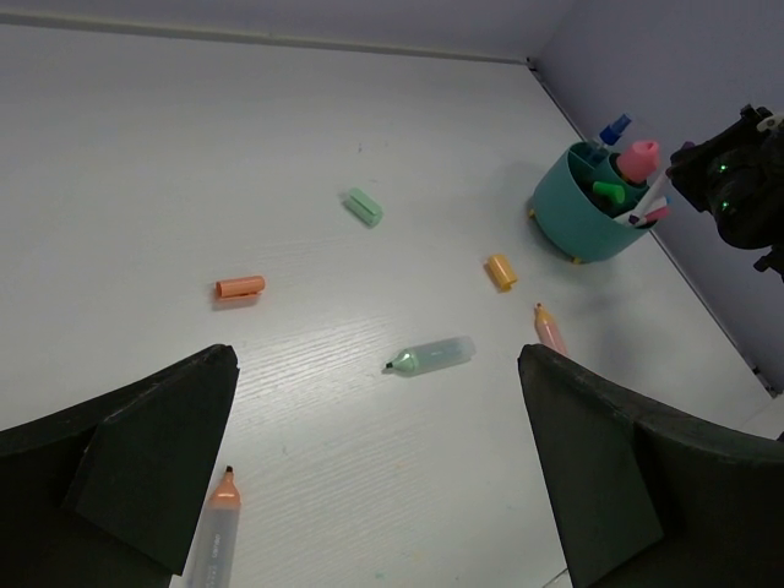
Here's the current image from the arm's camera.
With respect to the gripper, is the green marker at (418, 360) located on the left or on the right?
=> right
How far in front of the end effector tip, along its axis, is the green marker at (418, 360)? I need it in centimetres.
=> 16.3
